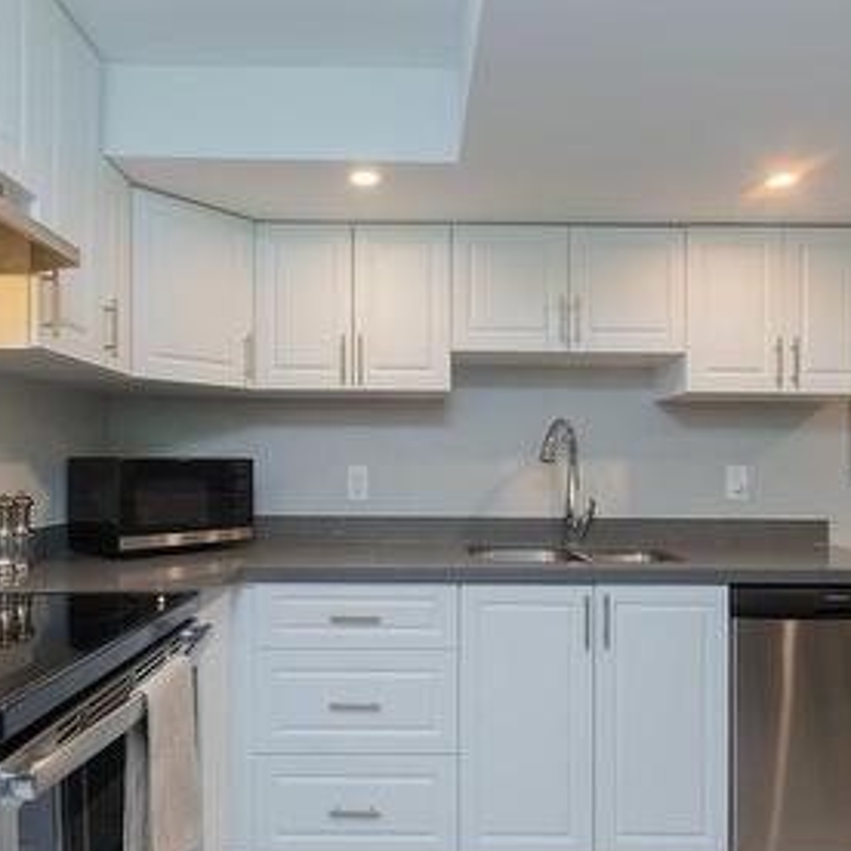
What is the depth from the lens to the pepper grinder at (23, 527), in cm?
227.7
